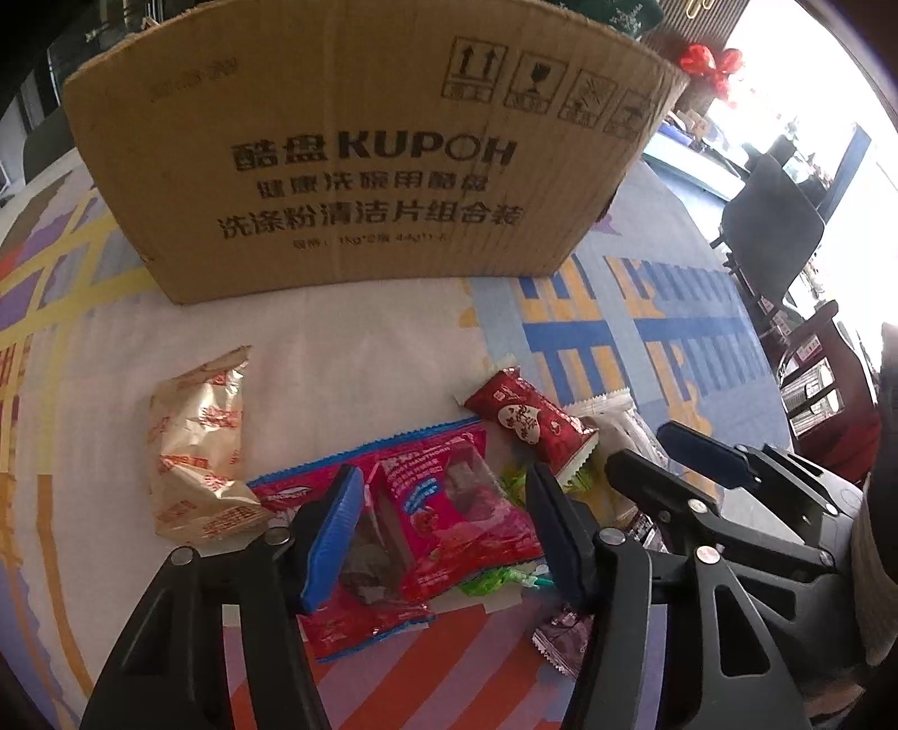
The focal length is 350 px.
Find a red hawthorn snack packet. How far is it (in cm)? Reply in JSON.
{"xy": [506, 398], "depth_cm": 14.5}
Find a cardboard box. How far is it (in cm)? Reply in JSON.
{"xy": [260, 145], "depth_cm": 8.2}
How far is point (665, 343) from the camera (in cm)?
20.1
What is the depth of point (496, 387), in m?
0.148
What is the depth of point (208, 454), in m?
0.102
